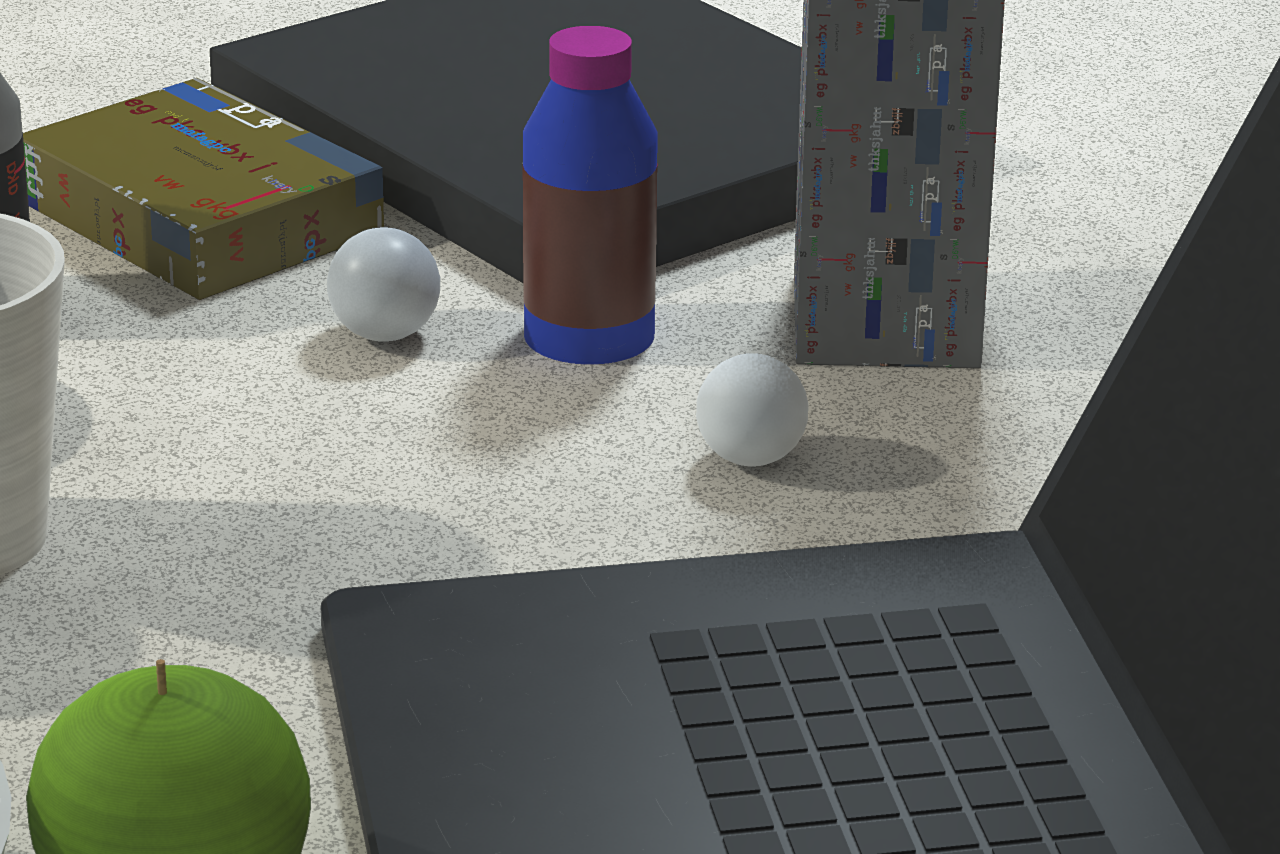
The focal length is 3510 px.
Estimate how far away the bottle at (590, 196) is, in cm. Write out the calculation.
Actual size ≈ 12.6 cm
Opposite edges: (590, 26), (590, 363)
Size in pixels = 363 - 26 = 337 px
Depth = focal length × actual size / size in pixels = 3510 × 12.6 / 337 = 131.2 cm
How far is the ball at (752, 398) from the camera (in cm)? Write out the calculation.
Actual size ≈ 3.9 cm
Opposite edges: (752, 353), (752, 465)
Size in pixels = 465 - 353 = 112 px
Depth = focal length × actual size / size in pixels = 3510 × 3.9 / 112 = 122.2 cm
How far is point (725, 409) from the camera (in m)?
1.225
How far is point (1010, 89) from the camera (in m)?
1.552
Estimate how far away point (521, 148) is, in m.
1.426
